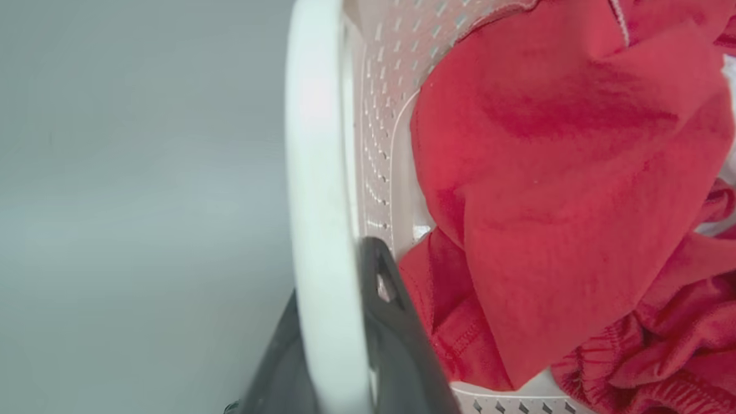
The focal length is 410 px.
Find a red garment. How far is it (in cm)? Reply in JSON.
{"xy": [573, 123], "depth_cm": 14.5}
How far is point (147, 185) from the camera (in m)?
0.33
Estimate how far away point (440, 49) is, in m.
0.17
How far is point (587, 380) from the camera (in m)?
0.17
